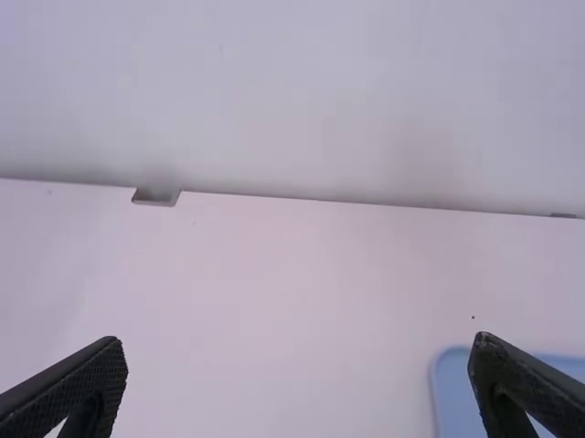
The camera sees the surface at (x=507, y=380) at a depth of 7.7 centimeters.
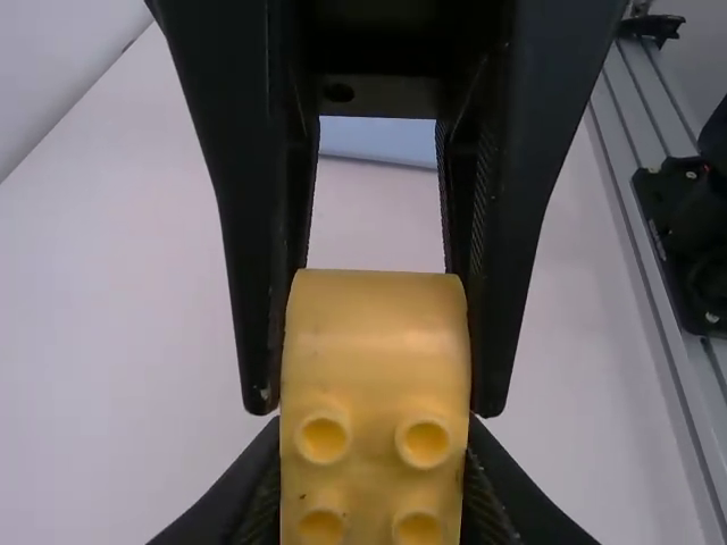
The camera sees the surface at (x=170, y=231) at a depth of 44.6 centimeters.
